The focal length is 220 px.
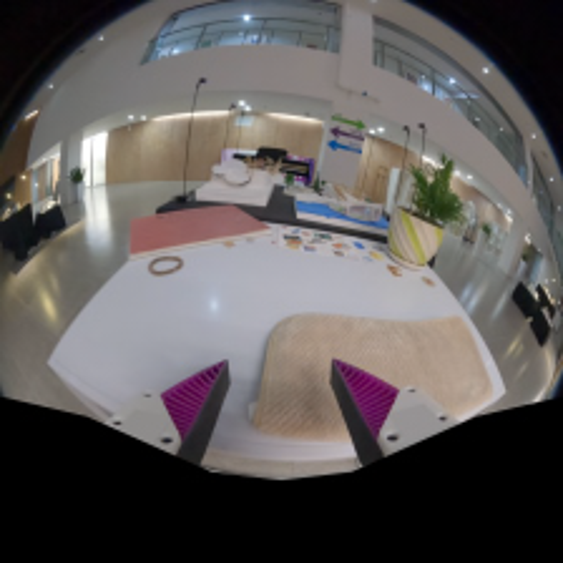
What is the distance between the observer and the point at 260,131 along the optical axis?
4.580 metres

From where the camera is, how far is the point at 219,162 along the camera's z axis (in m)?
5.030

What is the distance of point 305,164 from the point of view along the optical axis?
3433mm

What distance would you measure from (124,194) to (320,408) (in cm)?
574.7

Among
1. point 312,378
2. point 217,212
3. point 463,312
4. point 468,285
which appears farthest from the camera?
point 468,285

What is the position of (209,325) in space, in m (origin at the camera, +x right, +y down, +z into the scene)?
(-0.100, 0.062, 0.290)

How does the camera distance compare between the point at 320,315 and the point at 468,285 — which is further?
the point at 468,285

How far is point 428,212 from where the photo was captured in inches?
19.26

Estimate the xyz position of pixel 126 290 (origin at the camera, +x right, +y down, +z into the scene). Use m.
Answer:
(-0.269, 0.017, 0.313)

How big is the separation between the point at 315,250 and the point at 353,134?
3406mm

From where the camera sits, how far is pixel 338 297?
0.392m

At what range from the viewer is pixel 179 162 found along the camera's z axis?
194.33 inches

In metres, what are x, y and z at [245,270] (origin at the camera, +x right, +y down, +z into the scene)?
(-0.071, -0.020, 0.423)

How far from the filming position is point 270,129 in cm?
454.2

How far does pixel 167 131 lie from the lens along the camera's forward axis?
4.366m

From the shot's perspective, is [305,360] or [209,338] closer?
[305,360]

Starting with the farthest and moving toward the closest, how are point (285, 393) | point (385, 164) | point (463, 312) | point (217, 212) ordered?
1. point (385, 164)
2. point (217, 212)
3. point (463, 312)
4. point (285, 393)

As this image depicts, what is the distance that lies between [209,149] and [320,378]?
6119 millimetres

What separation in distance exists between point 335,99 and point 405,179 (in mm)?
3374

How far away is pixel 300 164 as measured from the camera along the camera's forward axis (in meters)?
3.432

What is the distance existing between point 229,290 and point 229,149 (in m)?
5.748

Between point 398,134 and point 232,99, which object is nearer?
point 232,99

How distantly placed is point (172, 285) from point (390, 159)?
251.11 inches
